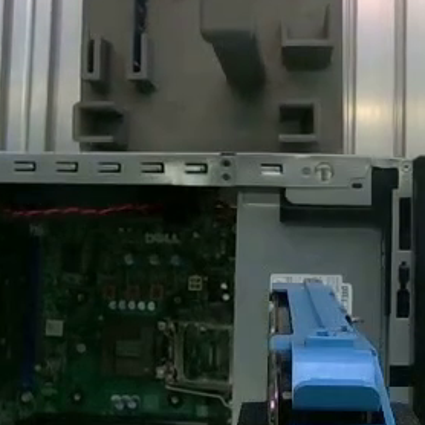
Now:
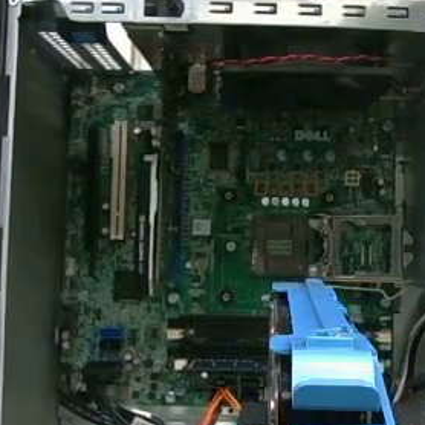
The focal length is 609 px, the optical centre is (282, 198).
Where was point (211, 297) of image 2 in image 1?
[63, 396]
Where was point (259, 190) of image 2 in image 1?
[107, 294]
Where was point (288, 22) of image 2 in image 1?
[45, 179]
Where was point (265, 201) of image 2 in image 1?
[112, 304]
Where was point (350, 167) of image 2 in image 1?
[196, 271]
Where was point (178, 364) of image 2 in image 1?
out of view
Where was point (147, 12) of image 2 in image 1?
out of view
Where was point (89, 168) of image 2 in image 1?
out of view
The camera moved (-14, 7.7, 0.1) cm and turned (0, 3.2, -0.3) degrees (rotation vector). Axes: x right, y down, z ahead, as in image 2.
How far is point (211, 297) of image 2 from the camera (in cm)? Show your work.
In image 1: (63, 396)
Lens distortion: small
Without the rotation = (63, 396) rotated by (0, -3.2, 0.3) degrees = (23, 399)
Shift in x = 23 - 211 = -188 px
Pixels from centre = 23 - 282 = -259 px
Depth = (focal length * move right - pixels from centre * move ahead) / shift = (609 * (-14) - (-259) * 0.1) / (-188) = (-8526 - (-25.9)) / (-188) = -8500.1 / (-188) = 45.2 cm
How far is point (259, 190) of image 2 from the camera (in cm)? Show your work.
In image 1: (107, 294)
Lens distortion: small
Without the rotation = (107, 294) rotated by (0, -3.2, 0.3) degrees = (69, 295)
Shift in x = 69 - 259 = -190 px
Pixels from centre = 69 - 282 = -213 px
Depth = (focal length * move right - pixels from centre * move ahead) / shift = (609 * (-14) - (-213) * 0.1) / (-190) = (-8526 - (-21.3)) / (-190) = -8504.7 / (-190) = 44.8 cm
